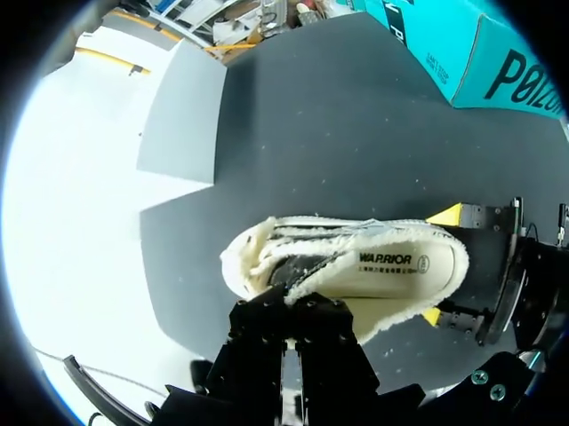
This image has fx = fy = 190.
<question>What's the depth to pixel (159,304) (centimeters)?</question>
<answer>40.8</answer>
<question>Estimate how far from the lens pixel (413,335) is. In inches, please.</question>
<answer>6.0</answer>
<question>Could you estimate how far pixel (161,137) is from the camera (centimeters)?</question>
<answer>19.6</answer>
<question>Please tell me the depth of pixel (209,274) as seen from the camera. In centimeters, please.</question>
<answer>29.3</answer>
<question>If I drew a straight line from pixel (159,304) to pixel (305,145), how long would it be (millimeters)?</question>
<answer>557</answer>
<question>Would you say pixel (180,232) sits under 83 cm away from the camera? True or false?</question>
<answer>True.</answer>
